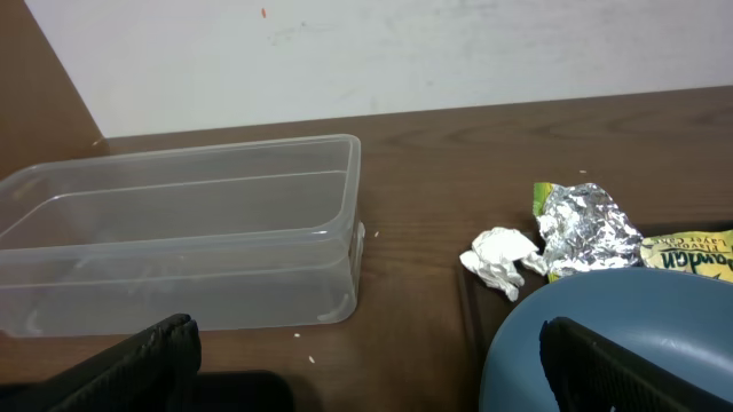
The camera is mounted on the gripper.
do i go right to grab the light-blue bowl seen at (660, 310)? Yes or no? yes
The light-blue bowl: still ahead of the fingertips after they advance 20 centimetres in the direction they face? Yes or no? no
